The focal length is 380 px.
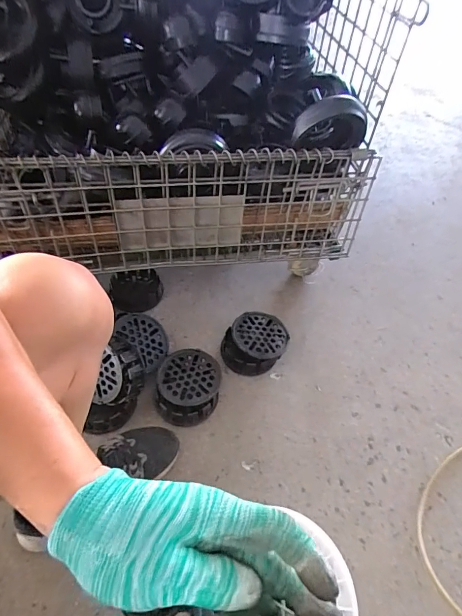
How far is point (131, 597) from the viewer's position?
0.208 metres

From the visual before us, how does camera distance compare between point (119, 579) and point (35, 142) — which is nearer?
point (119, 579)

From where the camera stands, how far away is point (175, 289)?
101.9 centimetres

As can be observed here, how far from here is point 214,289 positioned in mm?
1021

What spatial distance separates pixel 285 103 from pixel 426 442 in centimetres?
80.1

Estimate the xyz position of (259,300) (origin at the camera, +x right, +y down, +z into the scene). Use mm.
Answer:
(74, -20, 1004)

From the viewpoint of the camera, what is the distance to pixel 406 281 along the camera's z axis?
3.533 feet

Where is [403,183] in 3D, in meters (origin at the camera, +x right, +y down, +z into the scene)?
(0.624, -0.451, 1.391)

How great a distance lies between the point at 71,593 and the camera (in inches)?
24.05

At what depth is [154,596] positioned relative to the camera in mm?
207

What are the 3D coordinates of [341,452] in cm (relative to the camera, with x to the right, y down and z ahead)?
(22.2, 29.0, 76.9)

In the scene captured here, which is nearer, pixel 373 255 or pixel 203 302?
pixel 203 302

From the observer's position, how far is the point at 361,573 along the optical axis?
25.28 inches

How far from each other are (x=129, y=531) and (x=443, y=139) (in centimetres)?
180.9

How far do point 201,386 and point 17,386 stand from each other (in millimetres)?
552

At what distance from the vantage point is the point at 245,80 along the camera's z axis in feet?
2.605

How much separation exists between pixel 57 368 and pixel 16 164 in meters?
0.420

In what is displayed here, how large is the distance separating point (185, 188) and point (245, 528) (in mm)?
596

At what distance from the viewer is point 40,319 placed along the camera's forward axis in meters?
0.333

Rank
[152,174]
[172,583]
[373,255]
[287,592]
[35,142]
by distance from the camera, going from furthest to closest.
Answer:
[373,255]
[35,142]
[152,174]
[287,592]
[172,583]

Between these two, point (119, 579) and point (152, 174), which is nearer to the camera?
point (119, 579)

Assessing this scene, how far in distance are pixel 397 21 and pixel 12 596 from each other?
1100mm

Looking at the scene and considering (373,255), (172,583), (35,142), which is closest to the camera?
(172,583)
